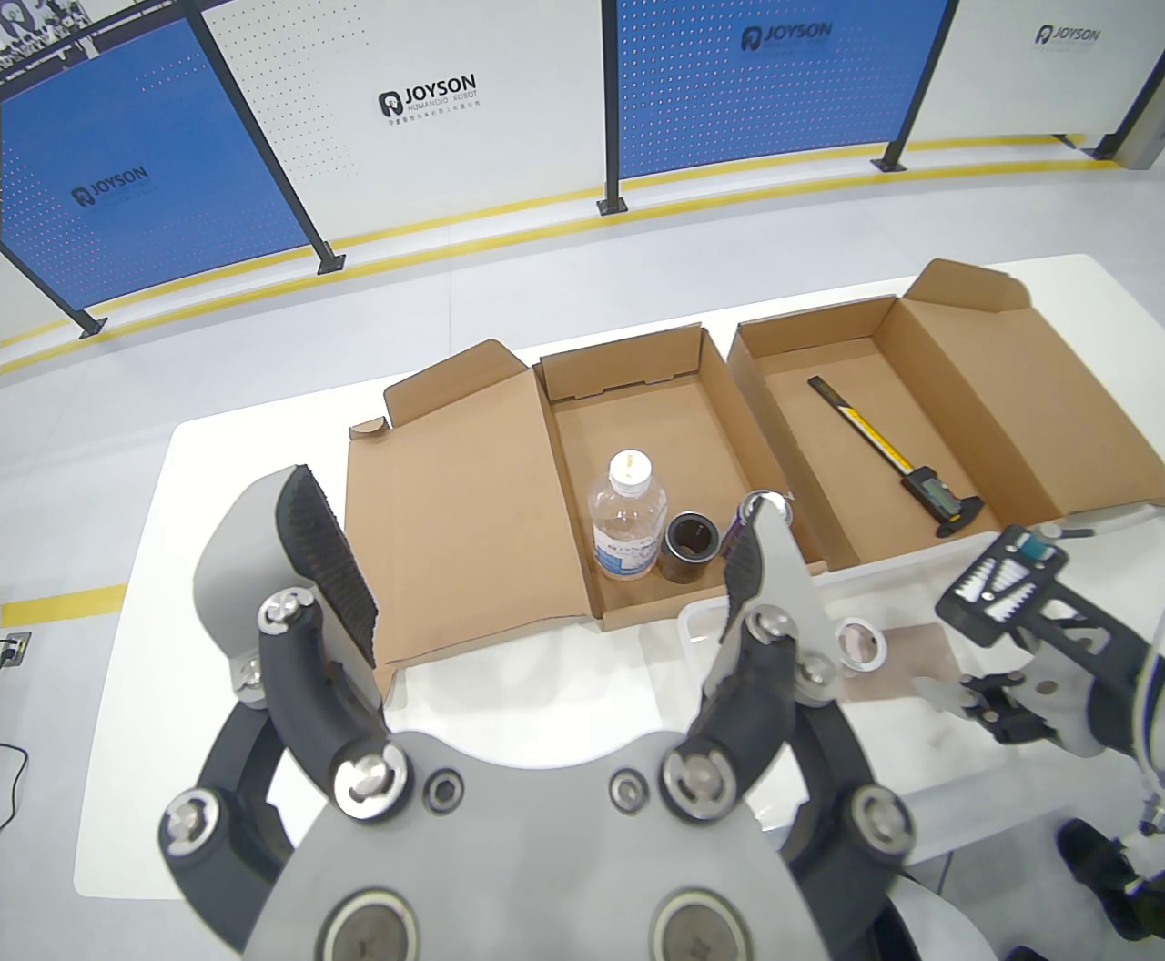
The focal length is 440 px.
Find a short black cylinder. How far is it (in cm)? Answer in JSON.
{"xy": [693, 539], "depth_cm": 41.4}
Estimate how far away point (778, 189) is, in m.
2.169
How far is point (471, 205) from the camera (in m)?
2.147
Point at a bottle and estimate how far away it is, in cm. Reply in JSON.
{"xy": [629, 501], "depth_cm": 33.5}
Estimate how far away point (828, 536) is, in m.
0.421
